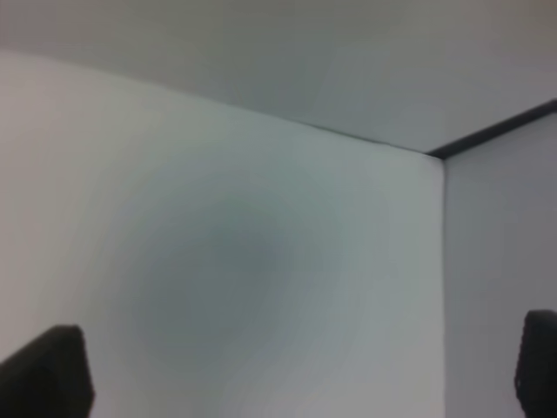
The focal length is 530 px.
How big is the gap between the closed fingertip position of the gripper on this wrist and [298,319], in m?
0.316

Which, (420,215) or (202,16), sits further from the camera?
(420,215)

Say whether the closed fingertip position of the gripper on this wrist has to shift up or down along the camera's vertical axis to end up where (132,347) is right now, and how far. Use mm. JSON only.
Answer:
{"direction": "down", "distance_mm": 66}

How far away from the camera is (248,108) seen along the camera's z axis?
46.0cm

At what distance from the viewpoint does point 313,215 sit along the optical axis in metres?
0.462

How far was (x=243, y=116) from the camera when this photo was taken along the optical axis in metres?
0.457

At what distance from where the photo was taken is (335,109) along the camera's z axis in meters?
0.456

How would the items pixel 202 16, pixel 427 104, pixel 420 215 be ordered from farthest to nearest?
pixel 420 215 → pixel 427 104 → pixel 202 16

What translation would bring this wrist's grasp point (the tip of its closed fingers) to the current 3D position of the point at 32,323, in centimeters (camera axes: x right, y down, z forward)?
(-16.3, 4.4, 22.6)

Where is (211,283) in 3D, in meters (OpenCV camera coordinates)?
(-0.052, 0.056, 0.406)

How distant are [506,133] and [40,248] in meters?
0.412

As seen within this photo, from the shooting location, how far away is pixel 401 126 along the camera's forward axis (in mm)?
483

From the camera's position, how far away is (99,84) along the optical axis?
407 millimetres

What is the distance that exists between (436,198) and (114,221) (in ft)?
1.024

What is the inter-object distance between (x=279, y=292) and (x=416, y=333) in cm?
14.0

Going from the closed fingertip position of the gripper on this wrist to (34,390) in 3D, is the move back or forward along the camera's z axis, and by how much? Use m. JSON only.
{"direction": "back", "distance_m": 0.024}

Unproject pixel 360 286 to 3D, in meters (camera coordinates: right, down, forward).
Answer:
(0.070, 0.068, 0.465)

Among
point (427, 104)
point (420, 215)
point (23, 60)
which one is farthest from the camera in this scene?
point (420, 215)

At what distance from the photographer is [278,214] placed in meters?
0.447

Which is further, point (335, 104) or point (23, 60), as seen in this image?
point (335, 104)

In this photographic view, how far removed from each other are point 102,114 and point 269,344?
8.55 inches

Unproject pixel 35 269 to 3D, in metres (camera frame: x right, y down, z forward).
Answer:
(-0.162, 0.040, 0.355)

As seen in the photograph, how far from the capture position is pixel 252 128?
0.458 m

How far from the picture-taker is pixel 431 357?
480 millimetres

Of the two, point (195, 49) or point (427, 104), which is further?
point (427, 104)

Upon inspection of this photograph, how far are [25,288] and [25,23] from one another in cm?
17.7

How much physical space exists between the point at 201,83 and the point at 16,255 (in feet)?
0.612
